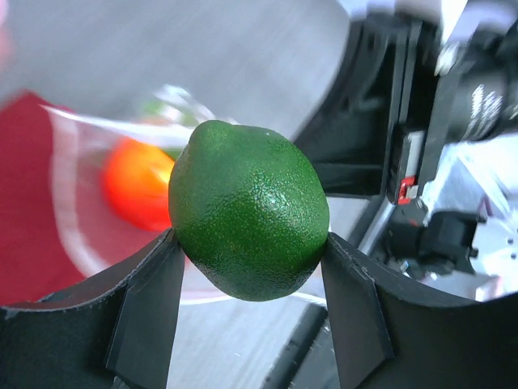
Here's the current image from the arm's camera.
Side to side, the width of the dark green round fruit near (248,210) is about 0.062 m.
